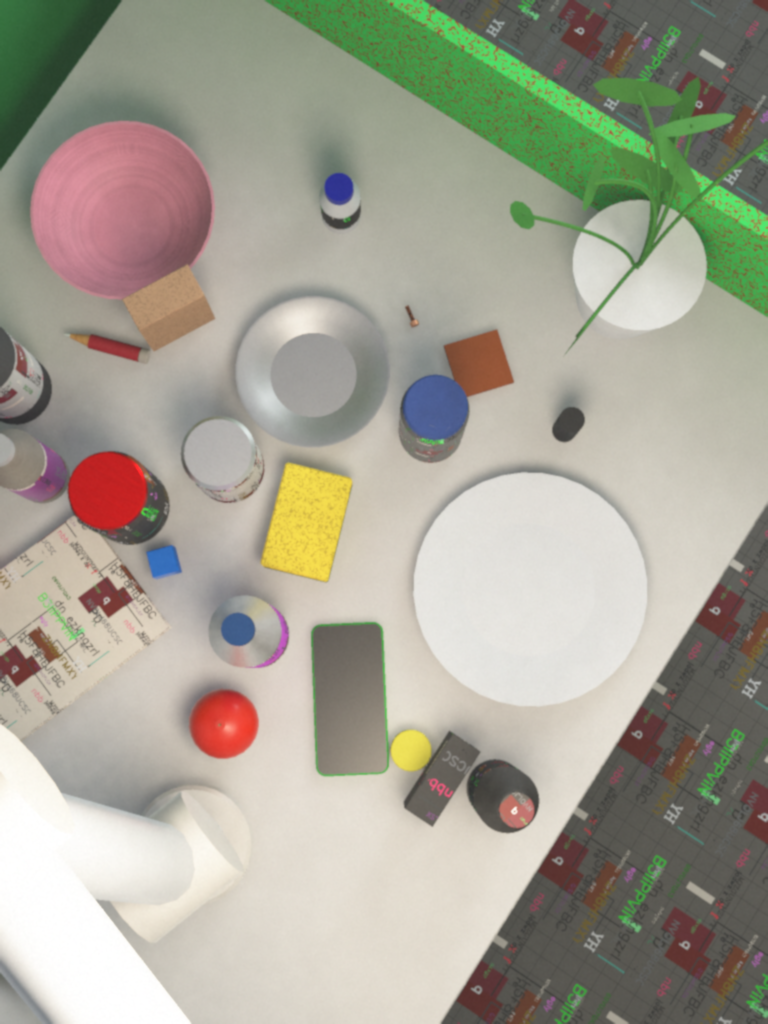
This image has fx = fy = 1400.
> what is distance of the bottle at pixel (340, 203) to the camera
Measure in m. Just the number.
1.43
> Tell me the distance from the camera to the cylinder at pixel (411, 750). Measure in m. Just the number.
1.42
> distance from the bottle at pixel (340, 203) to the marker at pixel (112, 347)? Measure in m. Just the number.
0.28
